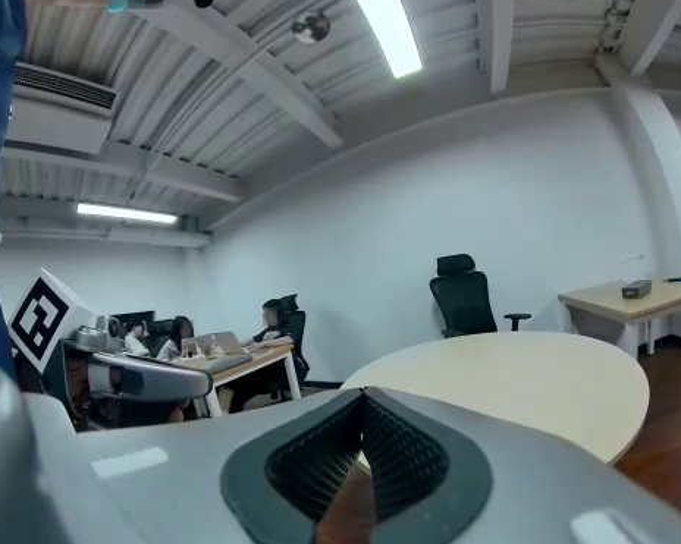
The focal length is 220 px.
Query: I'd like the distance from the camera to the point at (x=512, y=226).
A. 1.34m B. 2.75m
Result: A.
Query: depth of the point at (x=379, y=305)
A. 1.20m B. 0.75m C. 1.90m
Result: C.
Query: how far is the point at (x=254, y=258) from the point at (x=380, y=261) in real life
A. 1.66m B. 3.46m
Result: A.
